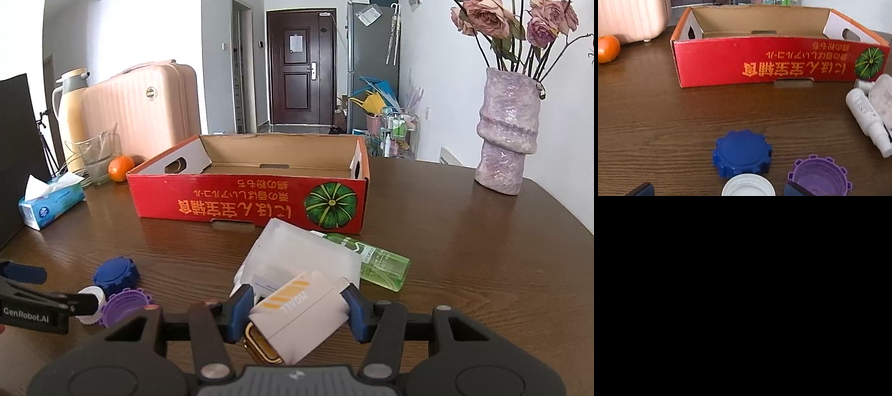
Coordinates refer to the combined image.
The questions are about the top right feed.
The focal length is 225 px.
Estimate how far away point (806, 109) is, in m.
0.260
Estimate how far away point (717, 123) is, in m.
0.250
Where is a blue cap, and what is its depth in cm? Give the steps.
Location: (742, 154)
Endpoints: (712, 157), (772, 149)
Apparent span = √((772 - 712)² + (157 - 149)²) = 61 px
Real span ≈ 5.4 cm
Distance from the camera = focal length · real span / apparent span = 225 · 5.4 / 61 = 19.9 cm
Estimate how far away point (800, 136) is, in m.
0.227
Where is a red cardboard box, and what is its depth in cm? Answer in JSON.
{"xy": [781, 65], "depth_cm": 28.4}
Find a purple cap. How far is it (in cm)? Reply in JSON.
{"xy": [820, 179], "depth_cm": 16.7}
